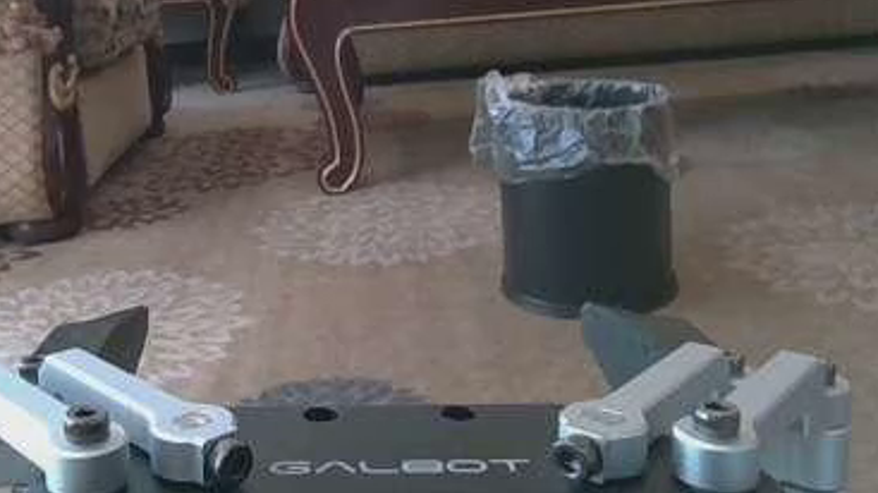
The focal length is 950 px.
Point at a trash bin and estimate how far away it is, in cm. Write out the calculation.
Location: (580, 149)
Endpoints: (501, 195), (669, 192)
Size in pixels = √((669 - 501)² + (195 - 192)²) = 168 px
Actual size ≈ 20.0 cm
Depth = focal length · actual size / size in pixels = 950 · 20.0 / 168 = 113.1 cm
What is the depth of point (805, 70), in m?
2.612
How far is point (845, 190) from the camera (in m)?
1.565
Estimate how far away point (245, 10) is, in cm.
324.8
